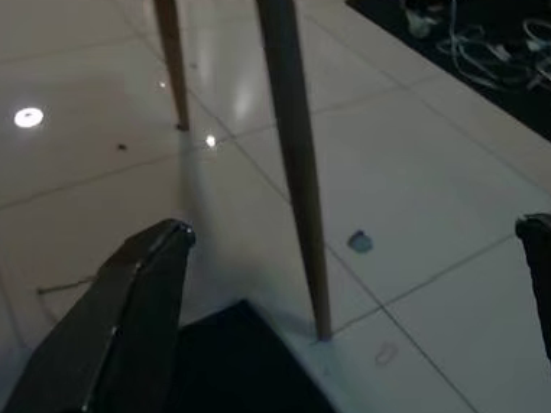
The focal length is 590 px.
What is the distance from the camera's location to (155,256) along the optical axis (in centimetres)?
9.7

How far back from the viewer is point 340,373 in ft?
2.88

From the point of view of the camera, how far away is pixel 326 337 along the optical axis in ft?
2.99

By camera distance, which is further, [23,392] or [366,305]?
[366,305]

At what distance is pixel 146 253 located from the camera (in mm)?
95

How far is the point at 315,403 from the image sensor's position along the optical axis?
0.84m

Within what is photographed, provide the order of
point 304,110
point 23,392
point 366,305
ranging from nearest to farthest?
point 23,392 → point 304,110 → point 366,305

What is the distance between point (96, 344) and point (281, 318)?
87.0 centimetres

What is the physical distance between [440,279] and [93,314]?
38.96 inches

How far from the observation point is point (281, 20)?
0.60 meters

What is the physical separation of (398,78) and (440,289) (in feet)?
2.14

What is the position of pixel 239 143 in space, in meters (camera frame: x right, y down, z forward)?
(-0.074, -0.131, 1.222)

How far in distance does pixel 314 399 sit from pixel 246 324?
0.15 meters

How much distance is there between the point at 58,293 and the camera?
935mm

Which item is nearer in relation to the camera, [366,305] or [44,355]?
[44,355]

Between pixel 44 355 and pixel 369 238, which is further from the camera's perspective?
pixel 369 238

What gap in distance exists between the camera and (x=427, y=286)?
39.37 inches

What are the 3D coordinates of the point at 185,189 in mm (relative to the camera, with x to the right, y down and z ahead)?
(-165, -33, 1115)

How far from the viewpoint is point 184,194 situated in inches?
43.53

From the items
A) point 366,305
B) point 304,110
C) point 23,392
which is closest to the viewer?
point 23,392

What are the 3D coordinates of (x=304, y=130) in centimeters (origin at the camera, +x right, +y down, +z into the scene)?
(3.4, -9.0, 69.1)

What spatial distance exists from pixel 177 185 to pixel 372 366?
485 mm

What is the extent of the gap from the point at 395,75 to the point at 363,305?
717 mm
